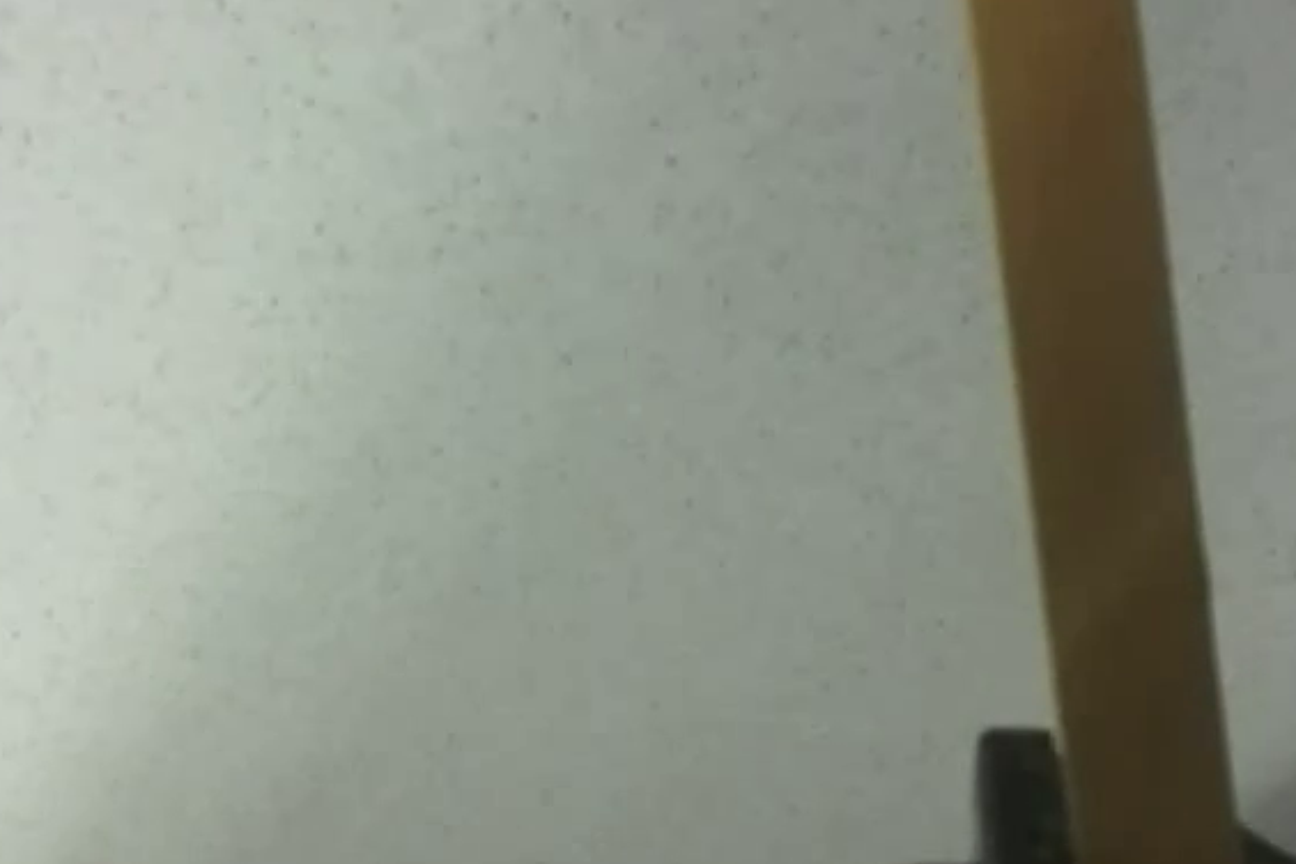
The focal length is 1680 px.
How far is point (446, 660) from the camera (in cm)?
45.5
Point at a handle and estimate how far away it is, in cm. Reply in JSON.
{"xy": [1094, 325], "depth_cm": 11.7}
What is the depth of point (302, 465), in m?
0.400
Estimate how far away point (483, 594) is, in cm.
43.8
